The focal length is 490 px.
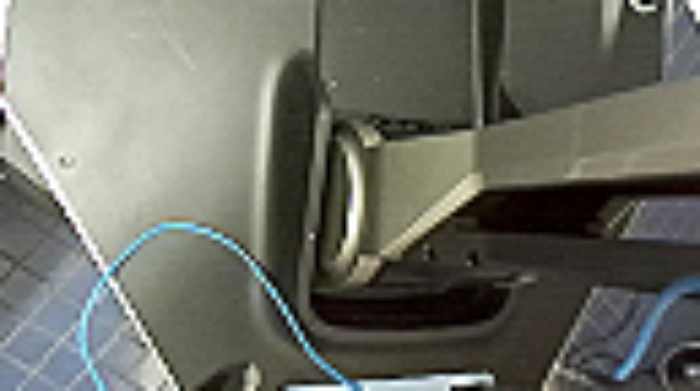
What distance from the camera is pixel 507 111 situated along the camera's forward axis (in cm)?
47.4

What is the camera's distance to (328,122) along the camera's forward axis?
360mm

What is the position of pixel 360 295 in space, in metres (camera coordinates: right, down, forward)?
(0.009, 0.091, 0.445)

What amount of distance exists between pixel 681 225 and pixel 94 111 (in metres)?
1.18

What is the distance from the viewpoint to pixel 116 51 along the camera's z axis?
34.5 centimetres

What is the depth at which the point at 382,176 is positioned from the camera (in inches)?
13.09

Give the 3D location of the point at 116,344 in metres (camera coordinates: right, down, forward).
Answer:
(-0.323, 0.207, 0.653)

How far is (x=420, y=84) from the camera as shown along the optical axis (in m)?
0.47

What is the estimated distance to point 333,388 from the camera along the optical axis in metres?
0.41

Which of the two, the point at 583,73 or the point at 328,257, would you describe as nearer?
the point at 328,257

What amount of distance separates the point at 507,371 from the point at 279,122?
1.081 feet

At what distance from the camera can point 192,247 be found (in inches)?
14.28

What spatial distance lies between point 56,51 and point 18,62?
0.03m

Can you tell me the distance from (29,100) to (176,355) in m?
0.21

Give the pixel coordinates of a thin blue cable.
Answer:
(198, 230)

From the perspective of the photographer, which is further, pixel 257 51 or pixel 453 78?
pixel 453 78

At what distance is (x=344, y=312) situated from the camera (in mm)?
415
